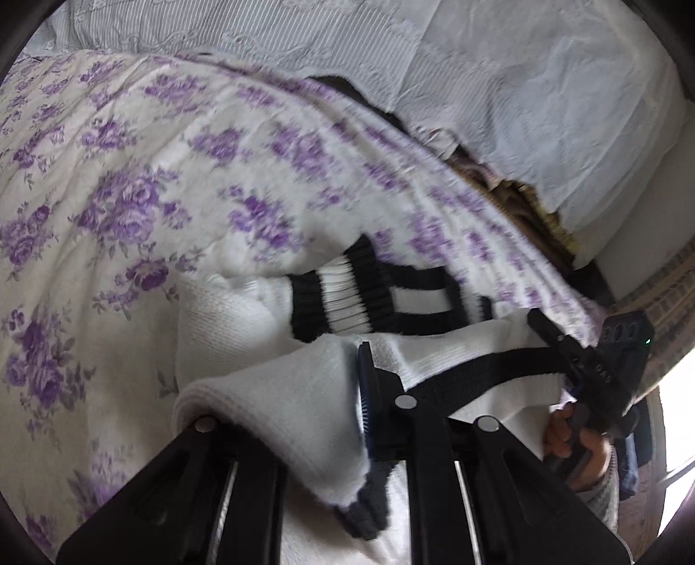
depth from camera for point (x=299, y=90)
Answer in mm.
285 mm
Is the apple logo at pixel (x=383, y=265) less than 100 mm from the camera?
I don't see the apple logo anywhere in the frame.
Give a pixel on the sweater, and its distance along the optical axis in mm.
(x=269, y=417), 74 mm
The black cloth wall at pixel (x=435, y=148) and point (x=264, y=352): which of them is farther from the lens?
The camera can't see the black cloth wall from here.
